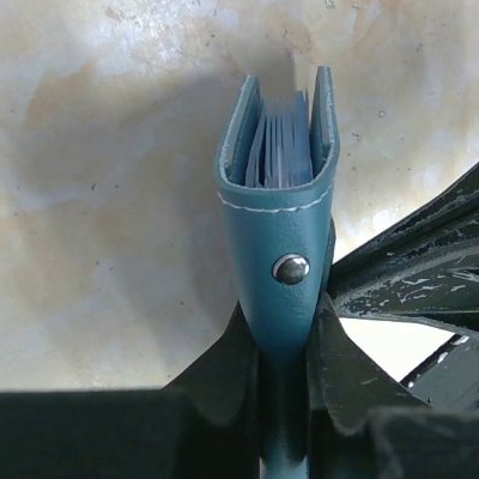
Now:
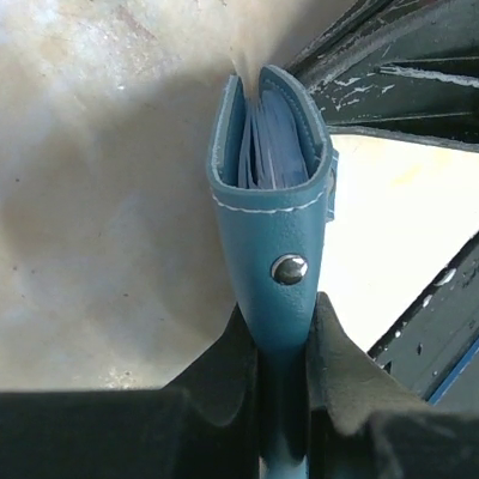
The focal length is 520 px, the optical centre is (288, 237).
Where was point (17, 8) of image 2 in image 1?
[147, 44]
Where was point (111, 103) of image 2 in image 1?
[205, 133]
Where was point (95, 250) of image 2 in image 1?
[164, 258]
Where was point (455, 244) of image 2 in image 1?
hidden
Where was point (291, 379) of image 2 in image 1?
on the gripper
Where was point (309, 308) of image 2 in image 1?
on the gripper
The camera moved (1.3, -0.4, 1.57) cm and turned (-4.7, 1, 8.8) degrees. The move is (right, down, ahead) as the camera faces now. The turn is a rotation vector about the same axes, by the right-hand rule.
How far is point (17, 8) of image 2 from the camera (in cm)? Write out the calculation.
Same point in image 1: (147, 44)
Lens distortion: small
Corrected for the turn = (147, 44) rotated by (4.7, -1, -8.8) degrees = (100, 19)
Parallax in x = 100 - 17 = 83 px
Pixels from centre = 100 - 288 = -188 px
Depth = (focal length · move right - pixels from centre · move ahead) / parallax = (520 · 1.3 - (-188) · 1.57) / 83 = (676 - (-295.16)) / 83 = 971.16 / 83 = 11.7 cm
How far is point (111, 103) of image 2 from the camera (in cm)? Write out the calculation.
Same point in image 1: (205, 133)
Lens distortion: small
Corrected for the turn = (205, 133) rotated by (4.7, -1, -8.8) degrees = (175, 103)
Parallax in x = 175 - 111 = 64 px
Pixels from centre = 175 - 288 = -113 px
Depth = (focal length · move right - pixels from centre · move ahead) / parallax = (520 · 1.3 - (-113) · 1.57) / 64 = (676 - (-177.41)) / 64 = 853.41 / 64 = 13.3 cm
